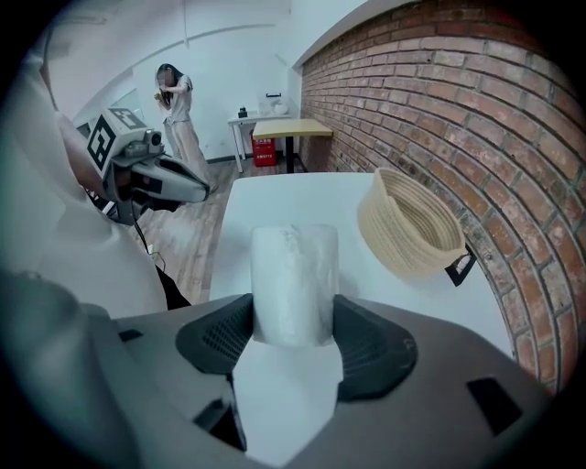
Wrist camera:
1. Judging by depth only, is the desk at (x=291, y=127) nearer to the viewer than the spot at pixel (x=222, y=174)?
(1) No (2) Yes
2
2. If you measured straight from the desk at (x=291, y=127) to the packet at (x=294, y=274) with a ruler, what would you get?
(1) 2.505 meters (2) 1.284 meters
2
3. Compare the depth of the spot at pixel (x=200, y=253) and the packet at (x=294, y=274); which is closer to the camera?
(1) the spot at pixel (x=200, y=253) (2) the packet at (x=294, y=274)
2
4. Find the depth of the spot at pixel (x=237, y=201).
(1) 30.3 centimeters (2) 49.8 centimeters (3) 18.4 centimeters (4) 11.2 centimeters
1
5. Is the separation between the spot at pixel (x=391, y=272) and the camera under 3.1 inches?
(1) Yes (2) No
2
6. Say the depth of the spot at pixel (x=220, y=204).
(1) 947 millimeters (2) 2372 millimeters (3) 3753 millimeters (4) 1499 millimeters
4
